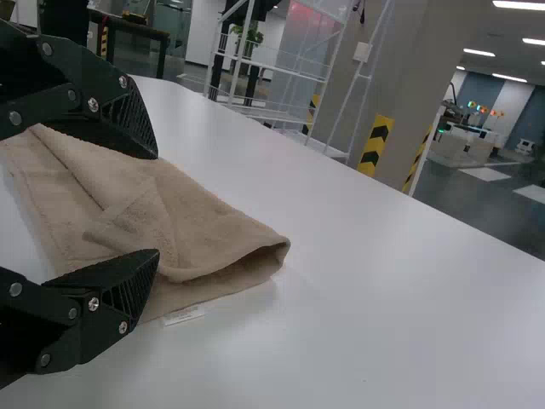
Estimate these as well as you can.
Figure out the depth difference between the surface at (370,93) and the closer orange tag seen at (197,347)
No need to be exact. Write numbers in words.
not in frame
Give the depth of the small white tag relative to the camera. No need to be exact. Write numbers in words.
twenty-two centimetres
